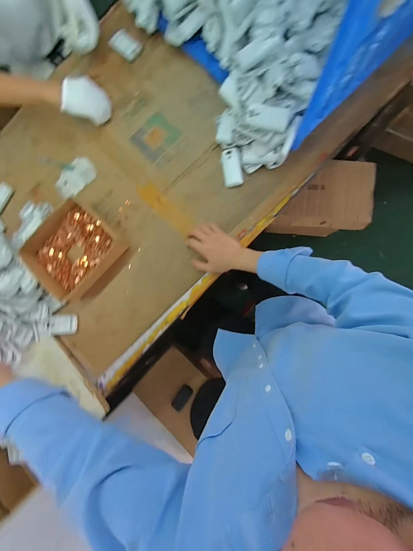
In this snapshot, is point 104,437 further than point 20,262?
No

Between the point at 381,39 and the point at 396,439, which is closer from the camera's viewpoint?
the point at 396,439

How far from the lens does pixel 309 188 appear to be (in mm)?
987

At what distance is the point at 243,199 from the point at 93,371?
60.7 cm

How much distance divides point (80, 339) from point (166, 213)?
413mm

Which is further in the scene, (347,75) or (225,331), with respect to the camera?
(225,331)

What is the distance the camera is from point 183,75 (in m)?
0.601

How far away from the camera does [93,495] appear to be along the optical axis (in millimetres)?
281

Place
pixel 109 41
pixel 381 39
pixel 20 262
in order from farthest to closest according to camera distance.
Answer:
pixel 109 41 > pixel 20 262 > pixel 381 39

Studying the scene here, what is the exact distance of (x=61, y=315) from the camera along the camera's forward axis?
0.604 metres

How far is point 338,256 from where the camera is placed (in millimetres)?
1237

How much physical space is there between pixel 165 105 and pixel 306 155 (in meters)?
0.397

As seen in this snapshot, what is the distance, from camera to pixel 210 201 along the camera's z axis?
1.912 feet

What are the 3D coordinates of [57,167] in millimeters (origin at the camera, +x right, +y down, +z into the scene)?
(-431, -312, 650)

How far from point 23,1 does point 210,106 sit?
0.590m

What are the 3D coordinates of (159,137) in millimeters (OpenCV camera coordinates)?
(-125, -373, 603)

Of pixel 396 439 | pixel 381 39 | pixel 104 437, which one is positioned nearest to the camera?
pixel 396 439

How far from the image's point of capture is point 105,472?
0.983 ft

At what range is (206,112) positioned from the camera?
59.0cm

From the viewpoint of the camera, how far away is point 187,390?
963 mm

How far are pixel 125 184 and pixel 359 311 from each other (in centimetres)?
61.0

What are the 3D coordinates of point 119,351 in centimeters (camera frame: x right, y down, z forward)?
(-23.6, 20.6, 60.8)

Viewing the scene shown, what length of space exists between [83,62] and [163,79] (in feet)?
0.843
